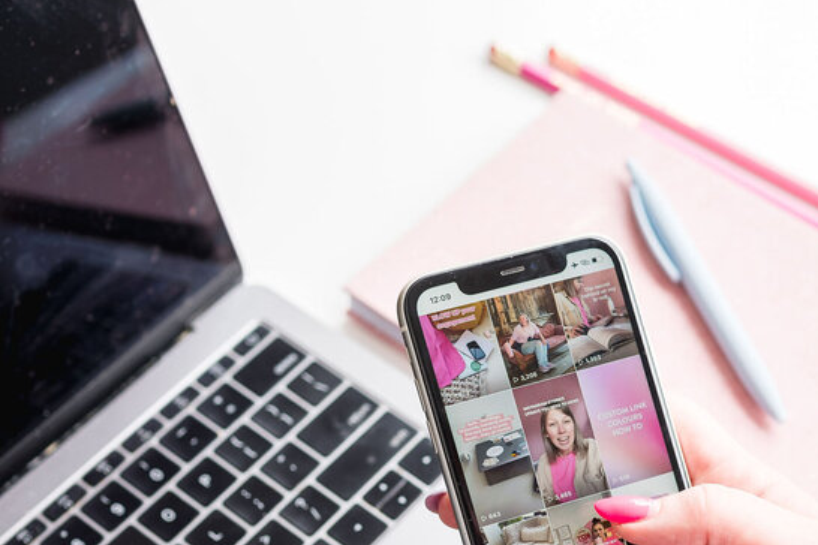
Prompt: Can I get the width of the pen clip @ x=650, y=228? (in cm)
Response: Looks like 0.5 centimetres.

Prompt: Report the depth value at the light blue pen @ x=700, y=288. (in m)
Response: Roughly 0.614 metres.

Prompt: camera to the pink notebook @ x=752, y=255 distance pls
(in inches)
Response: Roughly 24.9 inches.

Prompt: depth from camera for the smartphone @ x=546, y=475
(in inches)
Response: The camera is 21.0 inches from the smartphone @ x=546, y=475.

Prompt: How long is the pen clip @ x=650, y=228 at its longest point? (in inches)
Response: About 1.8 inches.

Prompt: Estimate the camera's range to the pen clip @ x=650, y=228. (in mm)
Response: Roughly 627 millimetres from the viewpoint.

